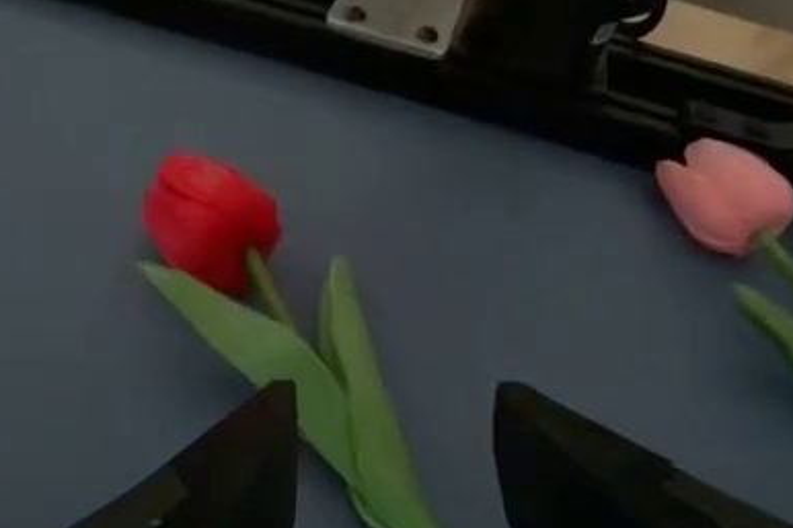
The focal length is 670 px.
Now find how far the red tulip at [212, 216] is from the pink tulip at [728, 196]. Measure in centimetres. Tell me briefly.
Somewhere around 17.6 centimetres.
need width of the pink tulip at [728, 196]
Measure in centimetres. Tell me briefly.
3.4 centimetres, roughly.
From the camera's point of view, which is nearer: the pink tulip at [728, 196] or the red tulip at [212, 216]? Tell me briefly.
Looks like the red tulip.
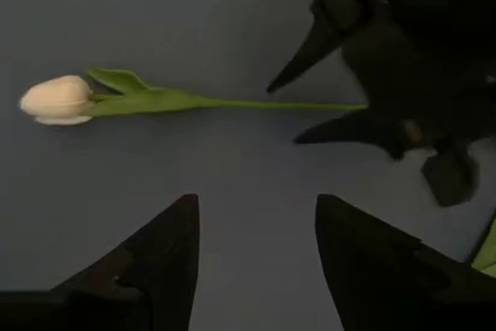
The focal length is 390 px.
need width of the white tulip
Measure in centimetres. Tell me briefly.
4.5 centimetres, roughly.
